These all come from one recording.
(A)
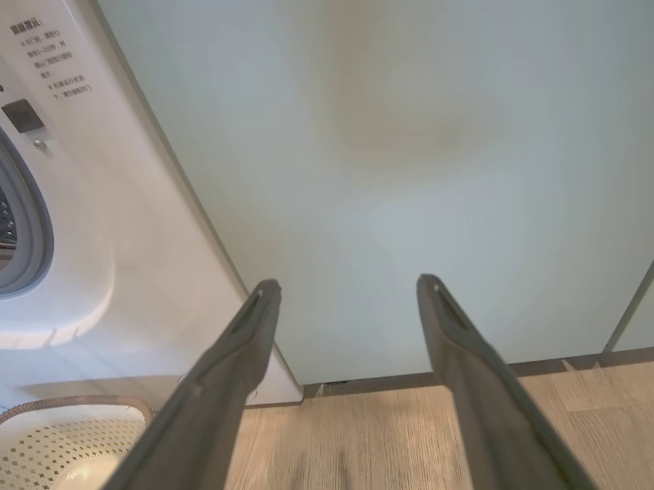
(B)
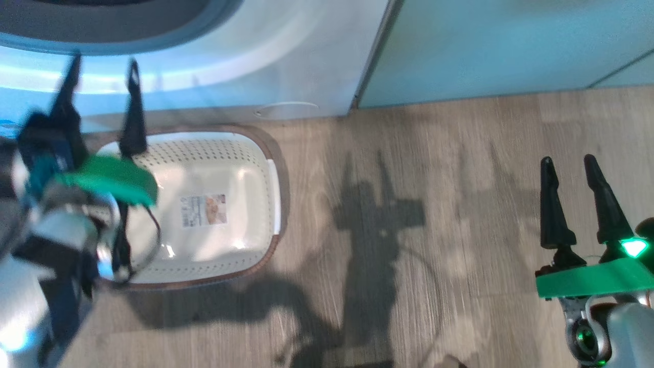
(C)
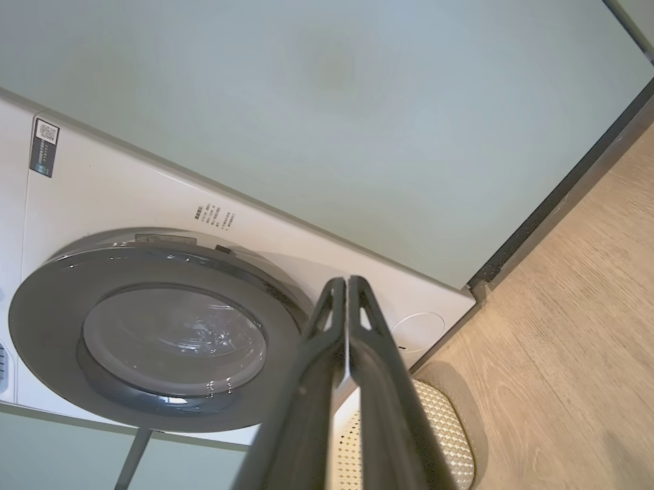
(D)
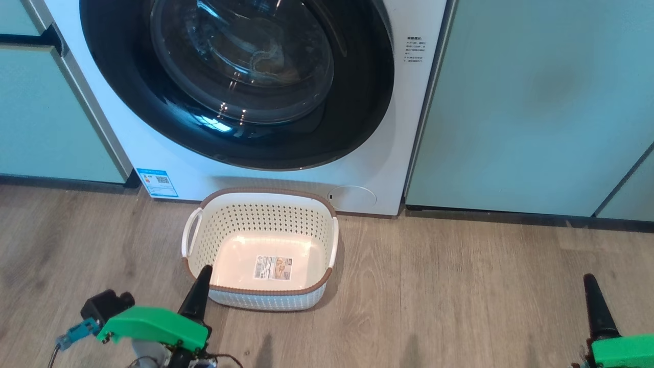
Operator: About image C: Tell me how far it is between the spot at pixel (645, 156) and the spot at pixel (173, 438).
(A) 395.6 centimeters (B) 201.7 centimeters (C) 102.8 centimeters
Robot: (C) 102.8 centimeters
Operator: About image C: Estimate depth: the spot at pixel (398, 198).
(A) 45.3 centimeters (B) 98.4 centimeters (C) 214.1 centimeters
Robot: (A) 45.3 centimeters
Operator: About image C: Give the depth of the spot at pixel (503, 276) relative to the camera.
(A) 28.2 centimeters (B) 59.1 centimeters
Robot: (B) 59.1 centimeters
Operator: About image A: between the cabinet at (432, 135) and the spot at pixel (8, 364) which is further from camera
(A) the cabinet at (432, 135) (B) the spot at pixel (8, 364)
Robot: (B) the spot at pixel (8, 364)
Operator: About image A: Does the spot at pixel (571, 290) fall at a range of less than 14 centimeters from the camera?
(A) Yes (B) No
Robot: (B) No
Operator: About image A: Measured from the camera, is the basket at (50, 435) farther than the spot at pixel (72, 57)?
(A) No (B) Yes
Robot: (B) Yes
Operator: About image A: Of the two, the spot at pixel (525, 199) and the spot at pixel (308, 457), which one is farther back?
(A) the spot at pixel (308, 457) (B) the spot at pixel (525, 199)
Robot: (A) the spot at pixel (308, 457)
